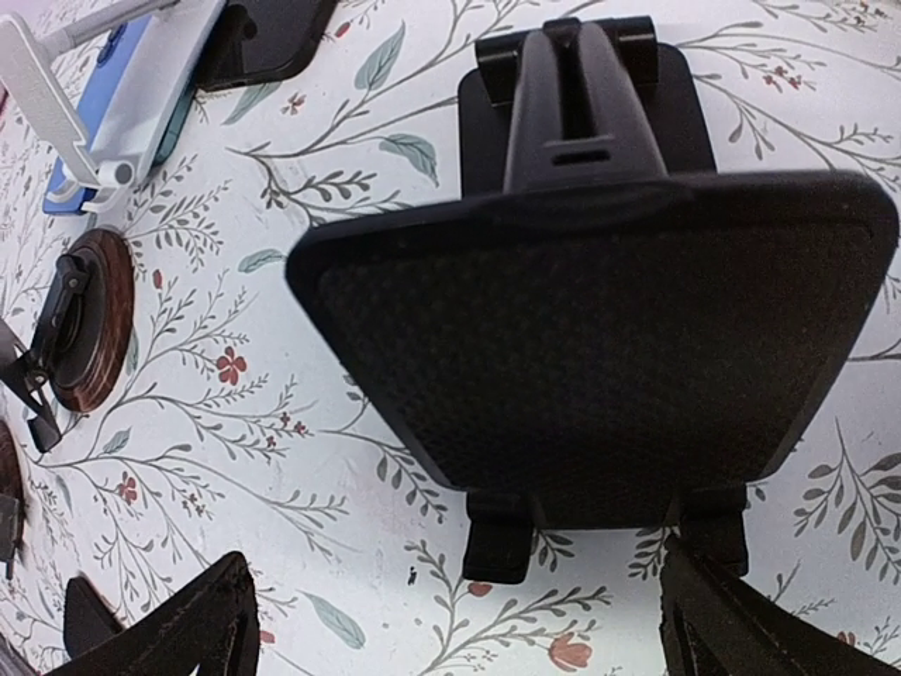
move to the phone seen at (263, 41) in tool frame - 8.1 cm to the left; 12.9 cm up; 14.4 cm forward
